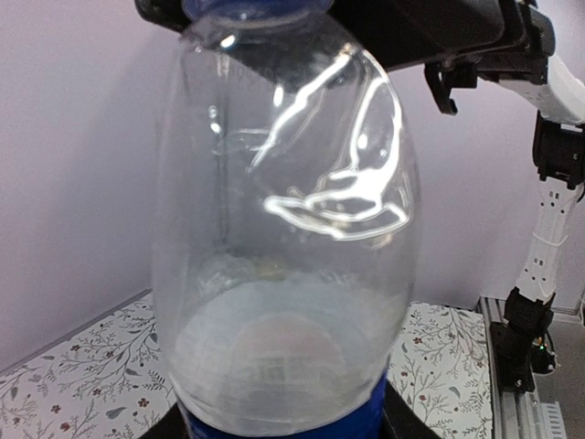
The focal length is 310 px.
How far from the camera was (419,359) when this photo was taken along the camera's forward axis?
0.47 metres

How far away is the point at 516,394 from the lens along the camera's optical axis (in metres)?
0.35

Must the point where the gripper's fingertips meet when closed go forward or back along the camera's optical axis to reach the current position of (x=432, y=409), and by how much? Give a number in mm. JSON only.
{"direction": "forward", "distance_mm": 267}

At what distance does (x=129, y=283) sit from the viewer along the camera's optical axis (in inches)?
24.89

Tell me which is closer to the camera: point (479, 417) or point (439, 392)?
point (479, 417)

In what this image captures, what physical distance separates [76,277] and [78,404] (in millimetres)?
258

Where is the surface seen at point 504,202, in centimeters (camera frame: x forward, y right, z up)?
(58.3, 47.8, 2.9)

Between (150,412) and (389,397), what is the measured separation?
0.42 m

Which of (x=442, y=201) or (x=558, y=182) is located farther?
(x=442, y=201)

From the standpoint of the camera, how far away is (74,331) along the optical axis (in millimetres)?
478

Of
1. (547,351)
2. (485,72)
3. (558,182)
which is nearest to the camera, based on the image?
(485,72)

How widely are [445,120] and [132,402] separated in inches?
30.28

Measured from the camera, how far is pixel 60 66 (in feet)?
1.31

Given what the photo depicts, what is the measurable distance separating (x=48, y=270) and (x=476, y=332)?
0.83 m

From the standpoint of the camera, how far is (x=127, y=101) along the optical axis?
1.815 feet

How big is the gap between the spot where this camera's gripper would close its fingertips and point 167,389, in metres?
0.41

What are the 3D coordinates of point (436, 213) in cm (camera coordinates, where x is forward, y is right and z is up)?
(65.0, 33.1, 0.4)

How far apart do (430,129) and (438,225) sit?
21.6 centimetres

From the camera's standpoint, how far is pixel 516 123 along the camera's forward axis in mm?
523

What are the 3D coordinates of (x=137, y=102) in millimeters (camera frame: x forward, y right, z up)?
(578, -322, 238)

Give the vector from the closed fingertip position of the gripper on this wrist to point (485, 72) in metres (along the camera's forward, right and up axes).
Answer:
(0.103, 0.156, 0.166)

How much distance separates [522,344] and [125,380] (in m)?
0.66

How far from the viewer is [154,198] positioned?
673 mm

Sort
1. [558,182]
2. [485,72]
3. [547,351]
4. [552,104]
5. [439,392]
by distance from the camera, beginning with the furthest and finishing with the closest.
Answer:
[547,351] > [439,392] > [558,182] > [552,104] > [485,72]

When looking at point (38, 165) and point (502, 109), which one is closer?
point (38, 165)

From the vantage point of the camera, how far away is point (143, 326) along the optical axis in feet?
1.74

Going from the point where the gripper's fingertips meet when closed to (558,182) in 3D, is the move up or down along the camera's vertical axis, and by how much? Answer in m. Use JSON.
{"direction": "up", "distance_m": 0.098}
